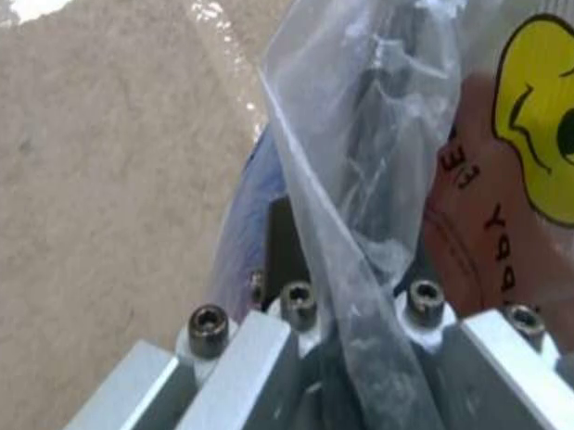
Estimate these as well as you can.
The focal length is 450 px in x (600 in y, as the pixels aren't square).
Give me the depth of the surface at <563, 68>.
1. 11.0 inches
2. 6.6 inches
2

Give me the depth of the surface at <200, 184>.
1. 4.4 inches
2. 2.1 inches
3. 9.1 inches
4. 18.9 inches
4

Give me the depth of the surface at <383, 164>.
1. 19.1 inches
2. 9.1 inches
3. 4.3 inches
3

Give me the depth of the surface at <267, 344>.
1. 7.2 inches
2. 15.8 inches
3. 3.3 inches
3

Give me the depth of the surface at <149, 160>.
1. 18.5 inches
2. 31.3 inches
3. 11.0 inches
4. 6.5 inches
1

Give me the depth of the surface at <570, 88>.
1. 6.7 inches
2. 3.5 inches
1

